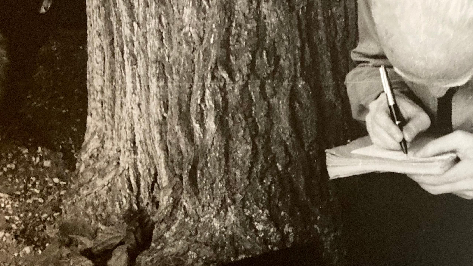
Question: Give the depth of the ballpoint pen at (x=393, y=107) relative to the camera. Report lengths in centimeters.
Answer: It's roughly 101.4 cm from the lens.

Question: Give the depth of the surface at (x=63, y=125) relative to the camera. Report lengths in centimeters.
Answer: It's roughly 118.9 cm from the lens.

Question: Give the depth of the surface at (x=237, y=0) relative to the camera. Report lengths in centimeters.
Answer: It's roughly 103.5 cm from the lens.

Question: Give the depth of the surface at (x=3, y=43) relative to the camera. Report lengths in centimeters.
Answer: It's roughly 109.5 cm from the lens.

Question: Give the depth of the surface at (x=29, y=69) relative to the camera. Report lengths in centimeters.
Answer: It's roughly 112.6 cm from the lens.

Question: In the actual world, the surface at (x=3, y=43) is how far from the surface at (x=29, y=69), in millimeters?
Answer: Estimated: 56 mm.

